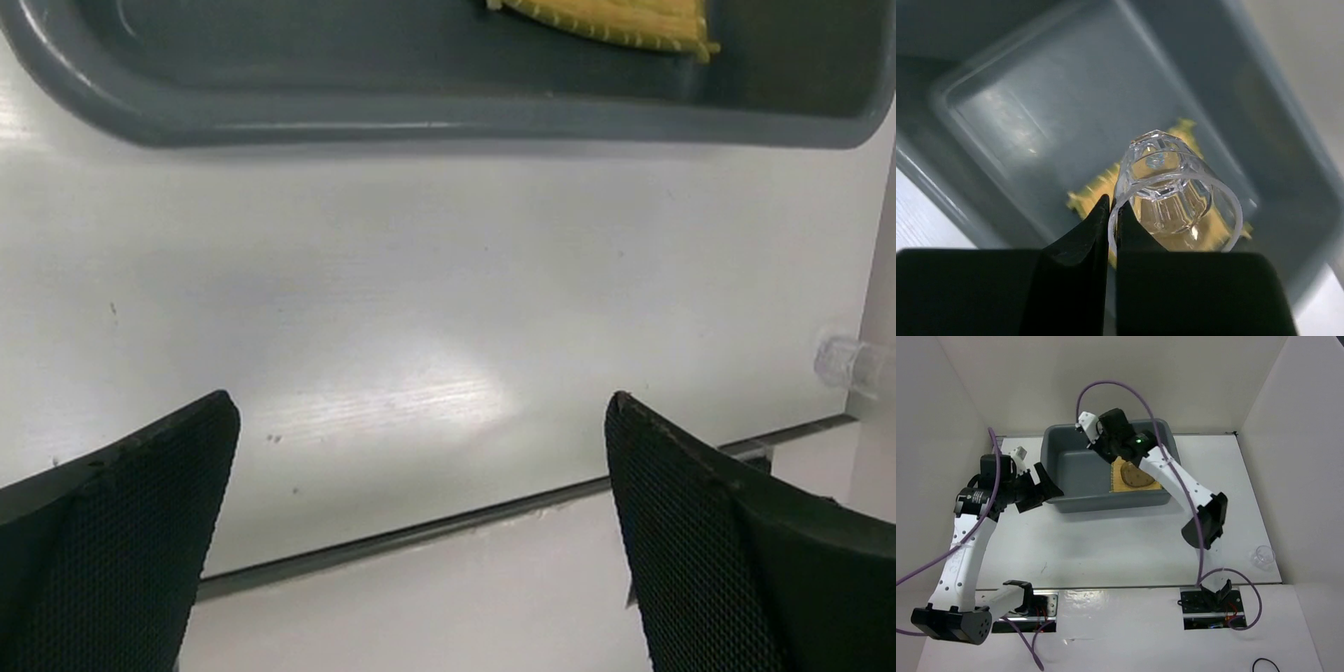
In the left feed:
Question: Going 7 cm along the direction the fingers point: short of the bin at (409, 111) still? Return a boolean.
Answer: true

